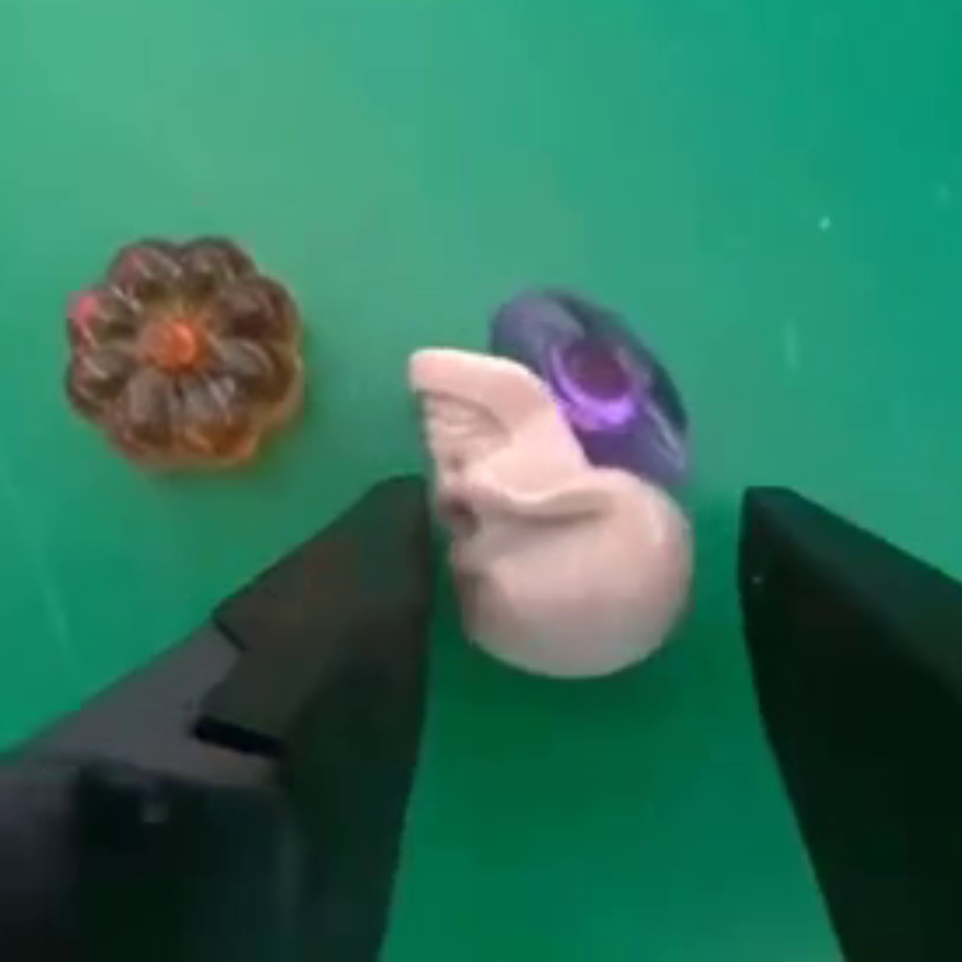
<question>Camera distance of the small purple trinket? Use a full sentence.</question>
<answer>From the look of it, the small purple trinket is 11.5 cm from the camera.</answer>
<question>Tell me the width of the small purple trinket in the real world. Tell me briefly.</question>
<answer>Edge to edge, the small purple trinket spans 1.1 cm.</answer>
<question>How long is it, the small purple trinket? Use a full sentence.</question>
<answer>At full length, the small purple trinket measures close to 2.5 cm.</answer>
